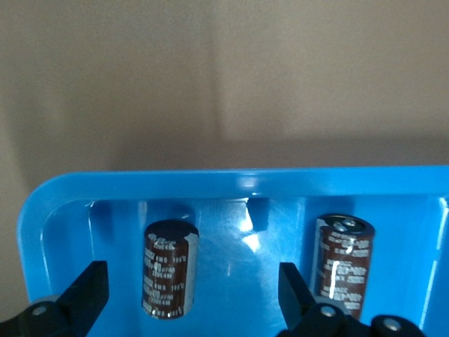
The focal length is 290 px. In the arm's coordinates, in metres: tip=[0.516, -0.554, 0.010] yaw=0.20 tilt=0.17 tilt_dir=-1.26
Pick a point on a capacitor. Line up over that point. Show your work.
Capacitor: pixel (172, 240)
Spot straight below the gripper: (193, 278)
Error right in the image: about -0.010 m
Error up in the image: about 0.028 m
Image right, in the arm's axes = (cos(yaw), sin(yaw)) = (cos(0.20), sin(0.20)) = (0.980, 0.199)
Image up, in the arm's axes = (-sin(yaw), cos(yaw)) = (-0.199, 0.980)
Move = error right * image right + error up * image up = -0.010 * (0.980, 0.199) + 0.028 * (-0.199, 0.980) = (-0.015, 0.025) m
Goal = tip + move = (0.516, -0.554) + (-0.015, 0.025) = (0.501, -0.529) m
Distance to move = sqrt((-0.015)^2 + 0.025^2) = 0.029 m
Lined up already (within 0.02 m)? 0.029 >= 0.02, so no
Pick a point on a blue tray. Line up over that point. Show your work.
Blue tray: pixel (82, 218)
Spot straight below the gripper: (193, 278)
Error right in the image: about -0.061 m
Error up in the image: about 0.035 m
Image right, in the arm's axes = (cos(yaw), sin(yaw)) = (cos(0.20), sin(0.20)) = (0.980, 0.199)
Image up, in the arm's axes = (-sin(yaw), cos(yaw)) = (-0.199, 0.980)
Move = error right * image right + error up * image up = -0.061 * (0.980, 0.199) + 0.035 * (-0.199, 0.980) = (-0.067, 0.022) m
Goal = tip + move = (0.516, -0.554) + (-0.067, 0.022) = (0.449, -0.532) m
Distance to move = sqrt((-0.067)^2 + 0.022^2) = 0.071 m
Lined up already (within 0.02 m)? 0.071 >= 0.02, so no
